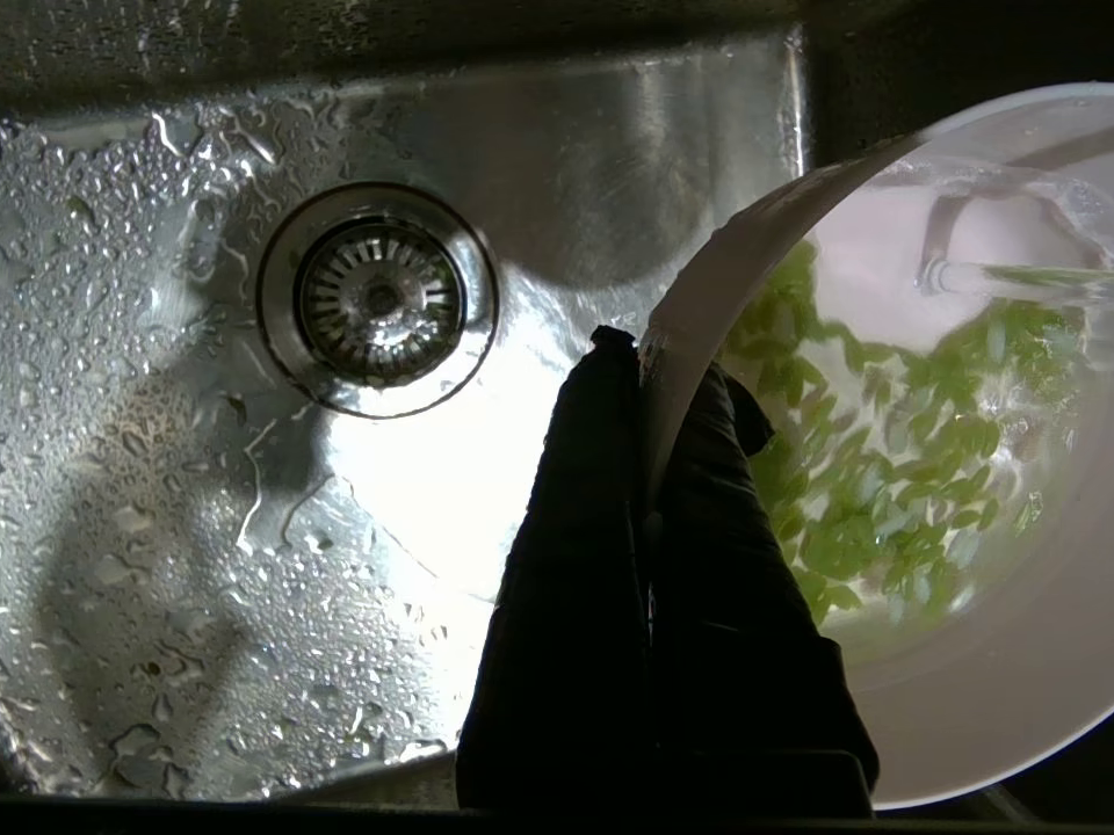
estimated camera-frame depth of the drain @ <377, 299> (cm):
36.5
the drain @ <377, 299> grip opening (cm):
11.1
